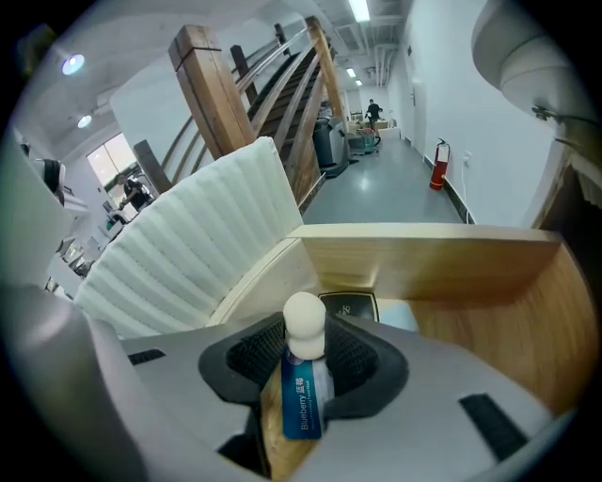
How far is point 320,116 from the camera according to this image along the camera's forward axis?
4.455 ft

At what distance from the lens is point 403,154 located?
6.586 ft

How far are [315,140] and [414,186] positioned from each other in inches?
47.79

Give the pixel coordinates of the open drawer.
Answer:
[428,259]

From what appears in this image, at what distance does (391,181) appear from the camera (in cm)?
142.7

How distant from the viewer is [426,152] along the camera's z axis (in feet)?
4.896

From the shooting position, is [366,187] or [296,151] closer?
[296,151]

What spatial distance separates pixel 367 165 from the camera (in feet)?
6.267

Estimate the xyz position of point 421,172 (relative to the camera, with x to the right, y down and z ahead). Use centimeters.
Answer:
(150.1, -92.6, 142.4)

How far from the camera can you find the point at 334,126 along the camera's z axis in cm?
140.5

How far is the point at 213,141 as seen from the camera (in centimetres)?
46.5

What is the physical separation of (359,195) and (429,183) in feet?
2.850

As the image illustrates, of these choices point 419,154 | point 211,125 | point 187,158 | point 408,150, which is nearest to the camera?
point 211,125

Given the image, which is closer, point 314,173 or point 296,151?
point 296,151

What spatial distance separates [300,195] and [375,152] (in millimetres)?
2162

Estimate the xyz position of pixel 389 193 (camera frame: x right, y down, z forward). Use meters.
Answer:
(0.844, -0.511, 1.266)

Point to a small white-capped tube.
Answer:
(303, 400)

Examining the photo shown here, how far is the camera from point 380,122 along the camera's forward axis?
142.92 inches

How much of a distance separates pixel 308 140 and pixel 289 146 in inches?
10.75
